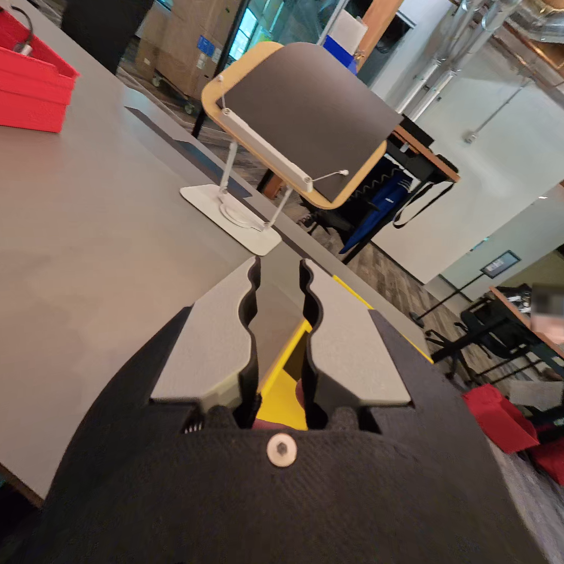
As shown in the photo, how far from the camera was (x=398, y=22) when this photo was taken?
3094mm

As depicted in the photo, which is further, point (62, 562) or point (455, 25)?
point (455, 25)

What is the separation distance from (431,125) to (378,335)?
4.911m

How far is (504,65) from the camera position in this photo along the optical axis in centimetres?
326.7

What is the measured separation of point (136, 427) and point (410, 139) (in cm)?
183.3

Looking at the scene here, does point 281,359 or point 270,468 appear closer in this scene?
point 270,468

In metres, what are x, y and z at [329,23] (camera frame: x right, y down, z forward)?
(0.628, -3.428, 3.254)

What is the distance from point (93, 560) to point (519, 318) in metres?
2.487

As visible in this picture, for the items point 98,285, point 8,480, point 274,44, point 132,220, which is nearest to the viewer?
point 8,480

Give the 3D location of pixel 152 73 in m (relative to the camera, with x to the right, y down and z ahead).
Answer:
(-1.829, -2.940, 3.437)

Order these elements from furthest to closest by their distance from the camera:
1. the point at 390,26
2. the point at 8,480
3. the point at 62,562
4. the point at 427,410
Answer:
the point at 390,26
the point at 8,480
the point at 427,410
the point at 62,562

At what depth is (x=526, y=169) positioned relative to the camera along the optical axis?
359.1 cm

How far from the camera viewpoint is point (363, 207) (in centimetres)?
194.4

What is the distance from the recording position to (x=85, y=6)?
1.015 m

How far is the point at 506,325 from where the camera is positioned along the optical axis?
2385 millimetres

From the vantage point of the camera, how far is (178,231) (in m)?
0.418

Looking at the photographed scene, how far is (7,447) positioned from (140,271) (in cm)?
19.9

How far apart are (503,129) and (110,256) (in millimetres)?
5136

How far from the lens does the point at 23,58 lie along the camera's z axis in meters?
0.309

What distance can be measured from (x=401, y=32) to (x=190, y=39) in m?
2.710

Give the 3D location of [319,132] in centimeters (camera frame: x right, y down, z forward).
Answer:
(7.4, -29.6, 48.5)

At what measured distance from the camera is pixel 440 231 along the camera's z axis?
13.834 ft

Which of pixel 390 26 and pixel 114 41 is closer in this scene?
pixel 114 41
